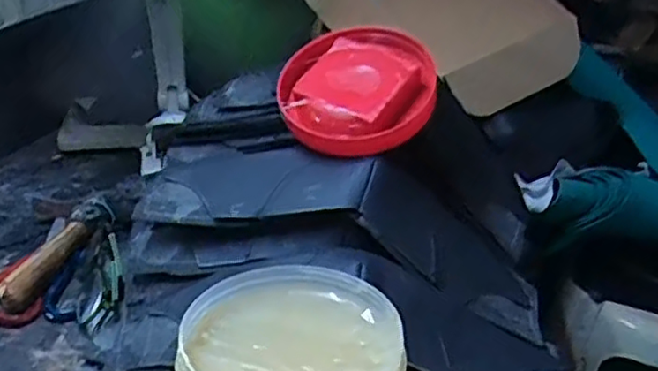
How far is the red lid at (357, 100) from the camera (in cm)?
50.5
